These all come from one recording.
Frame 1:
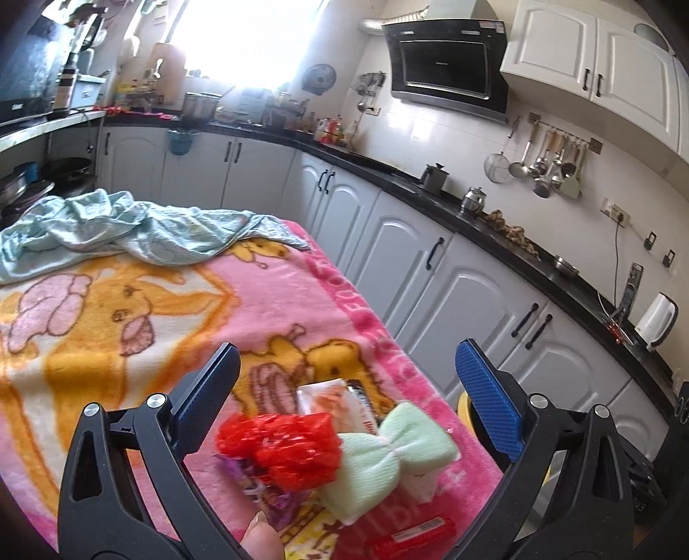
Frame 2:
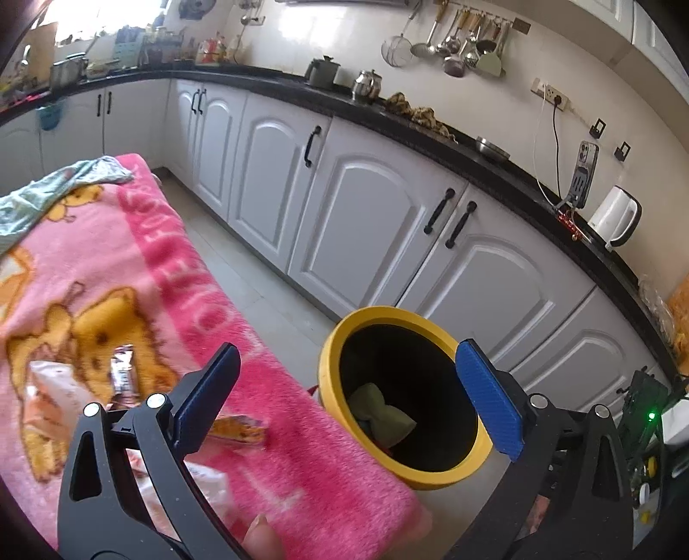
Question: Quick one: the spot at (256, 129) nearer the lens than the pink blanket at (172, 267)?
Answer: No

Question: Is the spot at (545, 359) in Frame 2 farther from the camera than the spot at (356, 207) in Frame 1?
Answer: No

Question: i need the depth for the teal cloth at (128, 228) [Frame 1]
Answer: 36.7 centimetres

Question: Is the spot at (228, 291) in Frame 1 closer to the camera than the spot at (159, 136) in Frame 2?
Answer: Yes

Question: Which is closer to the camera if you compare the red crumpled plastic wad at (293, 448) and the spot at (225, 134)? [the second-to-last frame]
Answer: The red crumpled plastic wad at (293, 448)

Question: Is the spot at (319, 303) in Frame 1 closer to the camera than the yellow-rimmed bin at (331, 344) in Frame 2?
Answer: No

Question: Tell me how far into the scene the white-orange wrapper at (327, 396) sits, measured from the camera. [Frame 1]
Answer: 23.2 centimetres

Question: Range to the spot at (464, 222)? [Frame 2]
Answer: 53.7 centimetres

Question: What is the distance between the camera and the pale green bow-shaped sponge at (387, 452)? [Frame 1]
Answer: 18.8 centimetres

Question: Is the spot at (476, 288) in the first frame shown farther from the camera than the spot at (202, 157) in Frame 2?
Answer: No

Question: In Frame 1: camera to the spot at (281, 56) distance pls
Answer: 155.0 centimetres

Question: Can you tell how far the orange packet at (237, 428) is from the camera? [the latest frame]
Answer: 16.5 centimetres

